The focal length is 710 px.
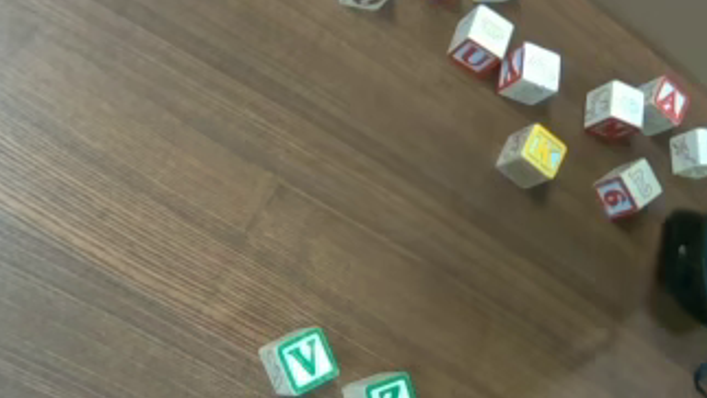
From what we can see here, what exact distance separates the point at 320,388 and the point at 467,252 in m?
0.14

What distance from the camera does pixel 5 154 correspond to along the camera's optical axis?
37.7 cm

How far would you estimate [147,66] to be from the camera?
0.42 m

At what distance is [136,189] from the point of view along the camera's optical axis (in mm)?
402

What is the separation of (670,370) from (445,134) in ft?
0.81

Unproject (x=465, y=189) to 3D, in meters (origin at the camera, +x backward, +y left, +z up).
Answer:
(-0.498, -0.076, 0.006)

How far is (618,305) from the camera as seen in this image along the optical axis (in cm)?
53.0

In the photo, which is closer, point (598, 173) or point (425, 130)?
point (425, 130)

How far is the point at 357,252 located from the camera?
1.478 feet

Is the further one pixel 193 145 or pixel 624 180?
pixel 624 180

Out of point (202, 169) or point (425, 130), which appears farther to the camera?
point (425, 130)

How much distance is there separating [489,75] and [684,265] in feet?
0.62

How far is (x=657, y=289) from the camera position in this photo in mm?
549

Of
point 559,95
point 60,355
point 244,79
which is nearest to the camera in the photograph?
point 60,355

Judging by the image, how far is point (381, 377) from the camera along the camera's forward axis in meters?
0.41

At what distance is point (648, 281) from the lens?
1.798ft

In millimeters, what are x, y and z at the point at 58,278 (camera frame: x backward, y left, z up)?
(-372, 159, -43)

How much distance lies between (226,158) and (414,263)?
139mm

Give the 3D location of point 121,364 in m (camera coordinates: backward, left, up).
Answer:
(-0.373, 0.125, -0.089)

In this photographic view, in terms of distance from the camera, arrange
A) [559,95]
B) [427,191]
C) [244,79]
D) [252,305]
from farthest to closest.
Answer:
[559,95] > [427,191] > [244,79] > [252,305]

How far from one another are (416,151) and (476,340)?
13.2 centimetres

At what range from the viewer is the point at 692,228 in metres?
0.52

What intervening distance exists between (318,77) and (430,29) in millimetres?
101
